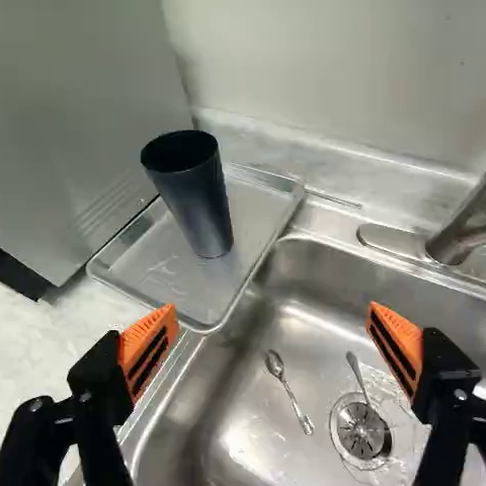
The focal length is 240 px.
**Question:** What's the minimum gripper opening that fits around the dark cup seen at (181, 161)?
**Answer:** approx. 7.6 centimetres

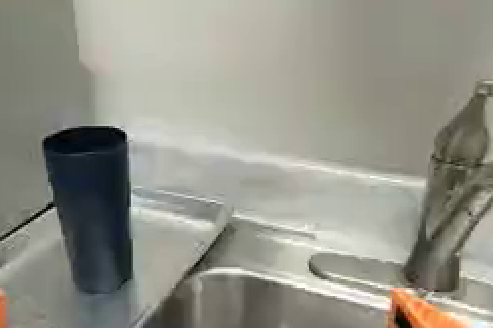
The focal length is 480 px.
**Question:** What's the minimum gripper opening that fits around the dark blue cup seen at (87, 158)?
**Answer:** approx. 7.5 centimetres

